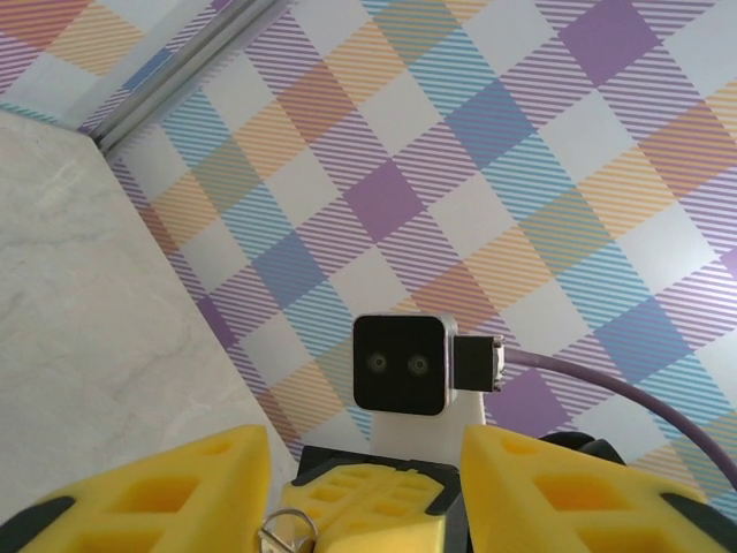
camera-to-pixel x=689, y=416 distance:
58.4 centimeters
camera-to-pixel x=212, y=72 distance:
67.8 centimeters
camera-to-pixel x=443, y=358 distance:
18.4 centimeters
